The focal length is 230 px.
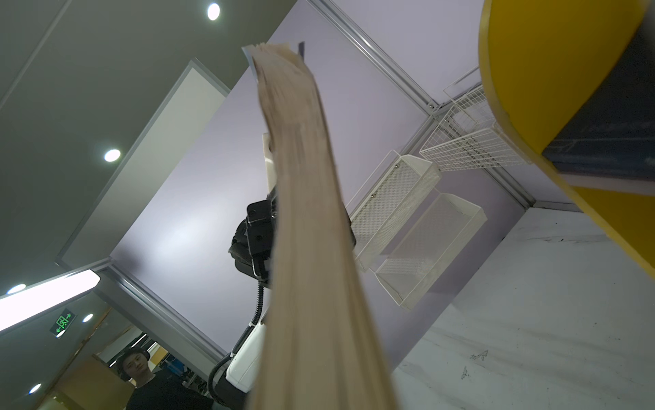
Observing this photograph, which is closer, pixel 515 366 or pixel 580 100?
pixel 580 100

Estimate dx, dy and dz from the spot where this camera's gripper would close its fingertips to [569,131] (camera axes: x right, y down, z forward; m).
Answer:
(0.170, -0.093, 0.064)

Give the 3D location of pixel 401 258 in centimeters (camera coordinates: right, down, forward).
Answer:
(24.3, 17.6, 72.0)

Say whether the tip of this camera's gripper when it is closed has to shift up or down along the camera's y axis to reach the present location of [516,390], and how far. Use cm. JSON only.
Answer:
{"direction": "down", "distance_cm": 30.1}

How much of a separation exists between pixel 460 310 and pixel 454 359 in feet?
0.438

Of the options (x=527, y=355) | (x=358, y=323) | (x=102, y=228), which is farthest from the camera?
(x=102, y=228)

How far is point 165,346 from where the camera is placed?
72.0 centimetres

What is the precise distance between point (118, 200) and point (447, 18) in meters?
1.233

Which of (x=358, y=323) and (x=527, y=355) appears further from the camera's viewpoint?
(x=527, y=355)

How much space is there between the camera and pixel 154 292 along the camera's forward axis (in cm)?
75.8

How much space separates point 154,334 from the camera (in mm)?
720

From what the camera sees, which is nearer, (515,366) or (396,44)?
(515,366)

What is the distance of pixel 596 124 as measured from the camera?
143mm

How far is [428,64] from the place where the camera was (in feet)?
1.921

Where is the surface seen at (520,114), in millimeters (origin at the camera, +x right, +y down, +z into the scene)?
(142, -57, 166)

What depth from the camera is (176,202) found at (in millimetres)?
742

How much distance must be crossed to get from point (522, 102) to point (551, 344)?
53.4 cm

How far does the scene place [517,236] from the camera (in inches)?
26.68

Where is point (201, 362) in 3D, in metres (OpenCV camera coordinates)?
(-0.382, 0.479, 0.717)

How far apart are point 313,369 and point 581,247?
2.421 feet

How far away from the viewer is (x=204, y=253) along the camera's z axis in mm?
748

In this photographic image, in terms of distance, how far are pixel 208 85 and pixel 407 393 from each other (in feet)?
3.783

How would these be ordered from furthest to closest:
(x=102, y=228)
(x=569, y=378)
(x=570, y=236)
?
(x=102, y=228) → (x=570, y=236) → (x=569, y=378)

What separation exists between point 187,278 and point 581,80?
0.921 meters

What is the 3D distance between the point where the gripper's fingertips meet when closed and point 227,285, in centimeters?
76.0

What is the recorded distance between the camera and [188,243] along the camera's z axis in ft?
2.450

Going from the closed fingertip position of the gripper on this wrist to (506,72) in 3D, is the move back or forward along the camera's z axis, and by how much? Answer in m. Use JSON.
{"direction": "forward", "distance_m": 0.068}
